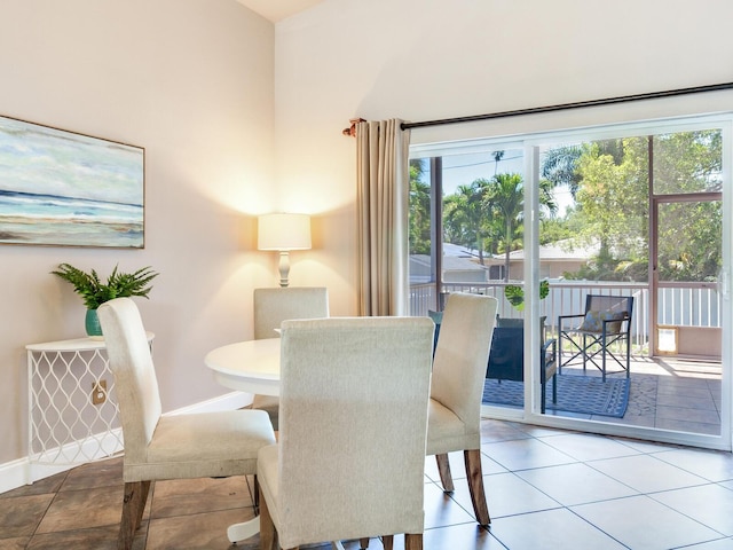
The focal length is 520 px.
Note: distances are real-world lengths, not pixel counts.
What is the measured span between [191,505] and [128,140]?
2.15 meters

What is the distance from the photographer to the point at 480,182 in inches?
150

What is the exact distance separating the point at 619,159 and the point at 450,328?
1.78m

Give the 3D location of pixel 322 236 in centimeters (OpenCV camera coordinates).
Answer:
(-36, -32, 429)

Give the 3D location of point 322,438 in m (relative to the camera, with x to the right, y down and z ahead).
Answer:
(-0.12, 0.44, 1.41)

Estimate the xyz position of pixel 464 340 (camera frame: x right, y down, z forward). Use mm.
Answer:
(439, 295, 2330)

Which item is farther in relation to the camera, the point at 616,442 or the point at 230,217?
the point at 230,217

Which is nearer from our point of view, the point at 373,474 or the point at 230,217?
the point at 373,474

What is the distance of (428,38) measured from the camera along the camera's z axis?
12.5 ft

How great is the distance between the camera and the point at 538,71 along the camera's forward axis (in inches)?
136

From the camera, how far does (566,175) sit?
349 cm

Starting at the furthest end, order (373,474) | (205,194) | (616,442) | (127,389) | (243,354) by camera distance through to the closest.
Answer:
(205,194), (616,442), (243,354), (127,389), (373,474)

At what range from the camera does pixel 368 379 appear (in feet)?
4.57

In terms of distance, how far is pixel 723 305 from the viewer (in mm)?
3078

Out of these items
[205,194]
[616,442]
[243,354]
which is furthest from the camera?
[205,194]

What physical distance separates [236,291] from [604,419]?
280 cm

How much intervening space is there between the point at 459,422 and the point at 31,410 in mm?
2147

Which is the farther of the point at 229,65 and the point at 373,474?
the point at 229,65

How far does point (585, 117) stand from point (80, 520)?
3527 millimetres

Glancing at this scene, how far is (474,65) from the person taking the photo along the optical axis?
12.0ft

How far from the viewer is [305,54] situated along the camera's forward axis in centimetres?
434

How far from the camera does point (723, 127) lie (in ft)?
10.0

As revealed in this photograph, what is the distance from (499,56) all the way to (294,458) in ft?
10.3
